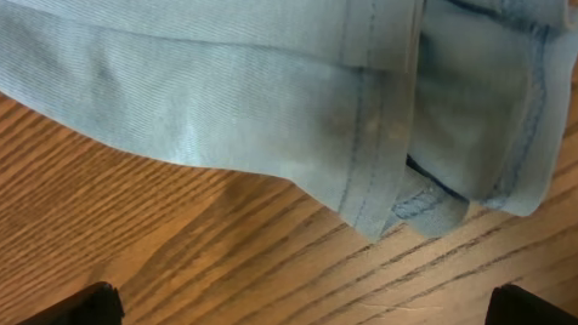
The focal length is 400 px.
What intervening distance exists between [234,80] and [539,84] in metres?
0.086

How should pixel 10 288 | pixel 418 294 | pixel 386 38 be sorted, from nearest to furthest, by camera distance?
pixel 386 38, pixel 418 294, pixel 10 288

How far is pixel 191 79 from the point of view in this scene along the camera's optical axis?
4.52 inches

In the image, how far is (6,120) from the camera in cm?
16.1

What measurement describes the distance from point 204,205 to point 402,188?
7.7 cm

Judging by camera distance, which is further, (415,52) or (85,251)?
(85,251)

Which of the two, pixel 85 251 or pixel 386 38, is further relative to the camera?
pixel 85 251

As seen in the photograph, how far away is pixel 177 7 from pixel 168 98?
0.026m

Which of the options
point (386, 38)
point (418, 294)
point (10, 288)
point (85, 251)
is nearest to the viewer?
point (386, 38)

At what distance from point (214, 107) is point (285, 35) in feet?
0.097

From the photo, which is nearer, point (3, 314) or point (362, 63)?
point (362, 63)

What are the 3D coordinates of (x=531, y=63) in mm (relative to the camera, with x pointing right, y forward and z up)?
(68, 107, 28)

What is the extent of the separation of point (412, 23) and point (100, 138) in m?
0.095

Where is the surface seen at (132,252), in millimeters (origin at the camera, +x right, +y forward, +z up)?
(-67, 171, -39)

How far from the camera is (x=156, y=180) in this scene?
6.11 inches

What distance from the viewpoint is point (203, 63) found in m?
0.113

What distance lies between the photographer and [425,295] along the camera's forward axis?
0.484 ft

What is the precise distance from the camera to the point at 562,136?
117 millimetres

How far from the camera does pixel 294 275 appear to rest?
0.157 meters

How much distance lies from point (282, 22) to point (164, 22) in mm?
33

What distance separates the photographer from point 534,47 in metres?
0.105

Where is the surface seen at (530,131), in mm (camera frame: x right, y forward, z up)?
(69, 110, 9)

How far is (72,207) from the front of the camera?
170 millimetres
